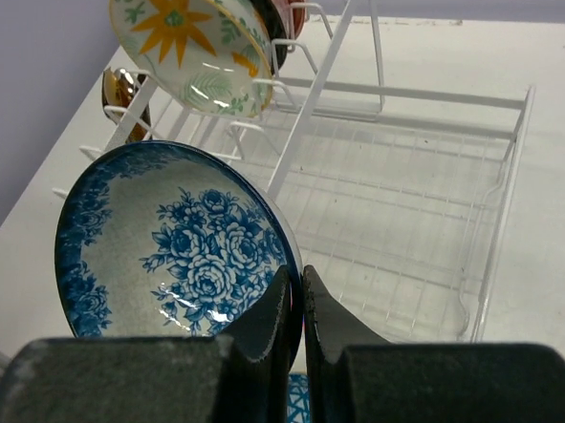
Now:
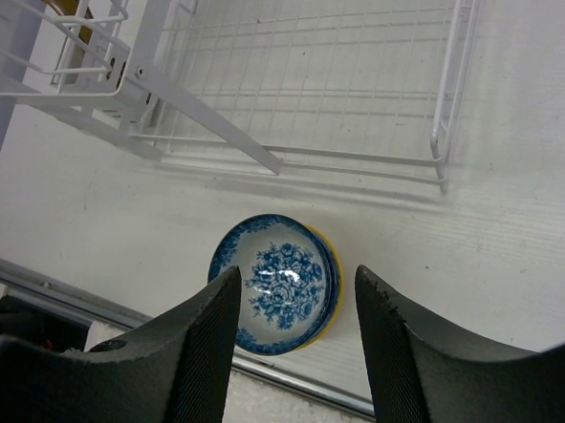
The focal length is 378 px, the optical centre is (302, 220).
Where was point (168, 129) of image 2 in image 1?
hidden
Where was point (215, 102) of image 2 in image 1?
hidden
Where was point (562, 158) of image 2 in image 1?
[564, 351]
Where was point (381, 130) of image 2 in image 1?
[403, 291]
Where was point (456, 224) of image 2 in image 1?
hidden
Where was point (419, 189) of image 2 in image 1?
hidden
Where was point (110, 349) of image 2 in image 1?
on the gripper
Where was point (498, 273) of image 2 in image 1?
out of view
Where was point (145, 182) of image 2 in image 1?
hidden
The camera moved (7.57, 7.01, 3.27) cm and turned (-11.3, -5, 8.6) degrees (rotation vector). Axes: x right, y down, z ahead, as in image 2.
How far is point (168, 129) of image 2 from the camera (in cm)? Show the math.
Match in image 1: hidden, so can't triangulate
Depth ≈ 51.5 cm
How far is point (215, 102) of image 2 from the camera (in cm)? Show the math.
Match in image 1: hidden, so can't triangulate
Depth ≈ 48.9 cm
